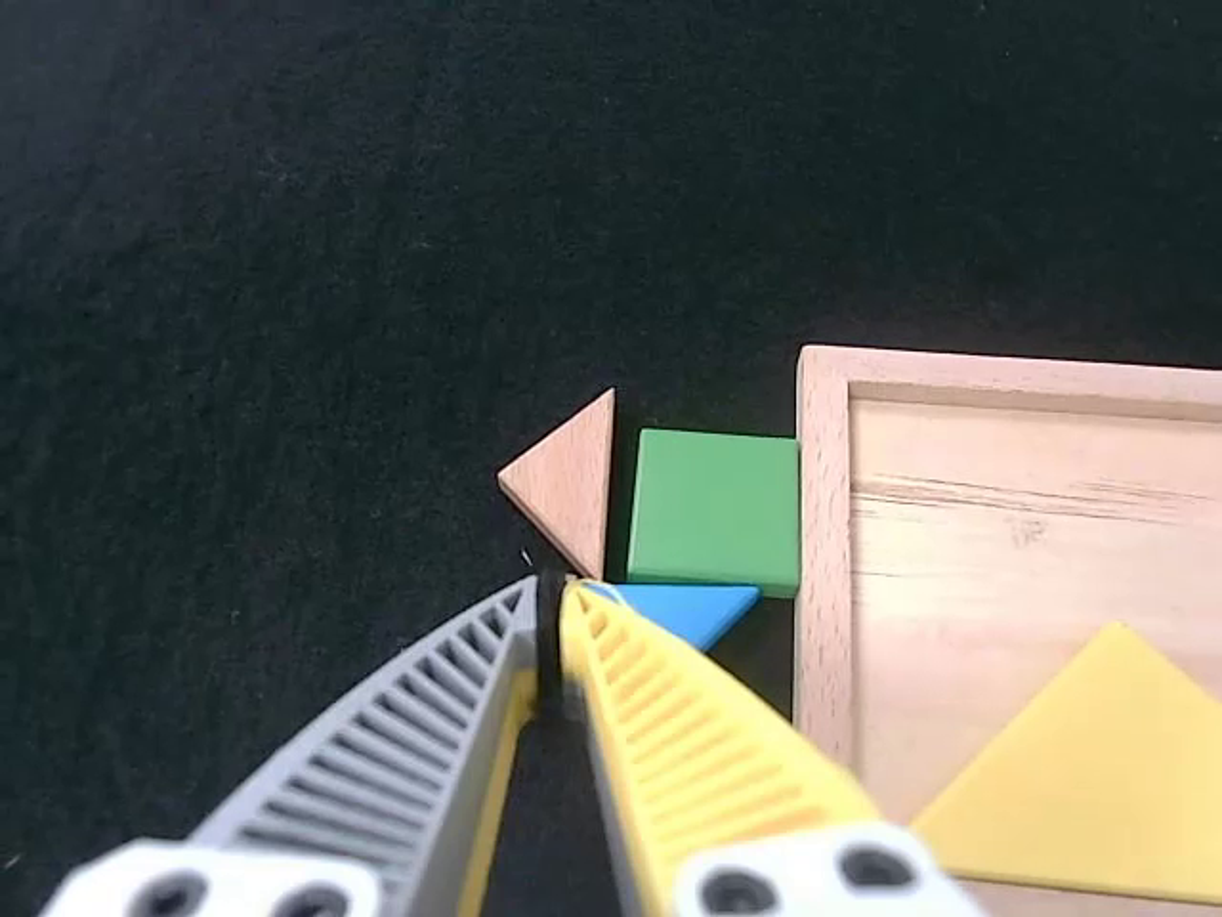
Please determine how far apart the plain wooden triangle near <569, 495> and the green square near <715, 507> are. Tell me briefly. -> Best guess: 1.2 inches.
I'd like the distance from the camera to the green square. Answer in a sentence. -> It's about 7.3 inches away.
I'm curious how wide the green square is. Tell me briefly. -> Something like 1.4 inches.
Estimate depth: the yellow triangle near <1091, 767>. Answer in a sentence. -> The depth is 6.3 inches.
